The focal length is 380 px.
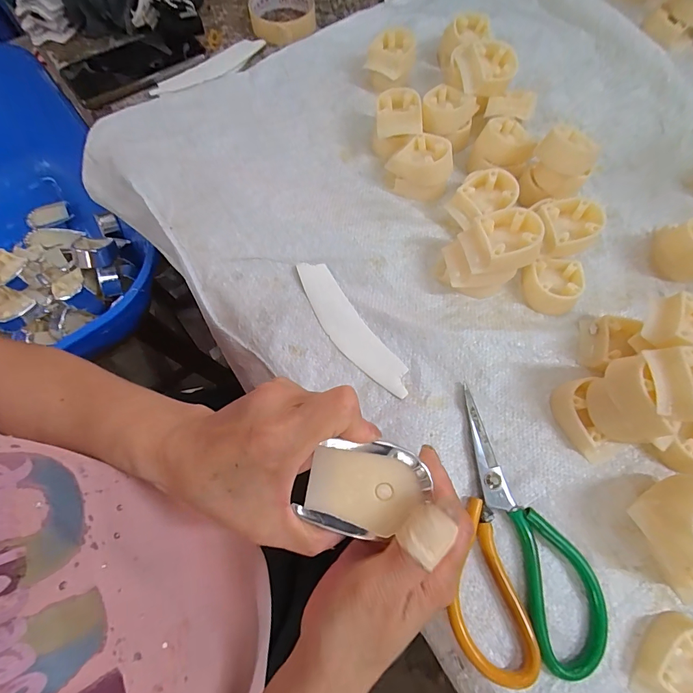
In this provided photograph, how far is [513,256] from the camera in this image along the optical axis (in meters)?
0.304

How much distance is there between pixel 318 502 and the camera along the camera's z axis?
201 mm

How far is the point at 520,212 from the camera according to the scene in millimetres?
315

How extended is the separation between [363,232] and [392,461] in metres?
0.240

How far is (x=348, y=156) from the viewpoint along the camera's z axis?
421 millimetres

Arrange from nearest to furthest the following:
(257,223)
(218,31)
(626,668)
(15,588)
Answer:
1. (15,588)
2. (626,668)
3. (257,223)
4. (218,31)

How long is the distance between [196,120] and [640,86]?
1.734 ft

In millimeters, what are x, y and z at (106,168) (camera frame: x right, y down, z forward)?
(-251, -187, 397)

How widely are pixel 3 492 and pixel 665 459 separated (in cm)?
42.4

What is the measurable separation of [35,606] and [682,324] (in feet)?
1.354

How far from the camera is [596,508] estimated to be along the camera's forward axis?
0.927 feet

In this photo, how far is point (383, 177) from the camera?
0.404 metres

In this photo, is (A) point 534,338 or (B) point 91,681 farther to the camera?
(A) point 534,338

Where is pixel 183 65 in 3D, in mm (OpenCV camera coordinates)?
(-197, -337, 456)

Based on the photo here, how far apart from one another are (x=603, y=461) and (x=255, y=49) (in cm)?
59.6

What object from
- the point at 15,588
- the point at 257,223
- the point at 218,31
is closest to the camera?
the point at 15,588

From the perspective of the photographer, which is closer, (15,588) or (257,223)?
(15,588)

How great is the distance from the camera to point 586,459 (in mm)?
299

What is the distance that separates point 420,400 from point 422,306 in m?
0.089

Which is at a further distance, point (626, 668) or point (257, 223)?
point (257, 223)

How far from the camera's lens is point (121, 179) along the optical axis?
1.273 ft

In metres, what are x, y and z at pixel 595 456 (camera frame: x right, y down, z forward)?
(0.196, 0.086, 0.299)

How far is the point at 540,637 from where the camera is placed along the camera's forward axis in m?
0.253
